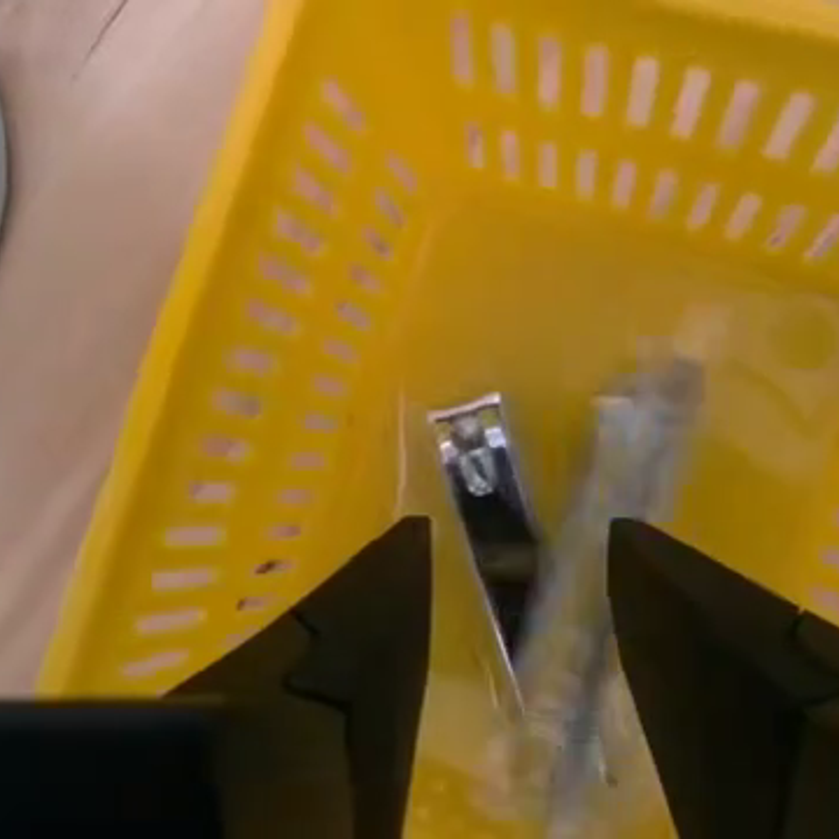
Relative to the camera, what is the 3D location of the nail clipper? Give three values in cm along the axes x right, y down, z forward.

(0.5, 0.9, 13.4)

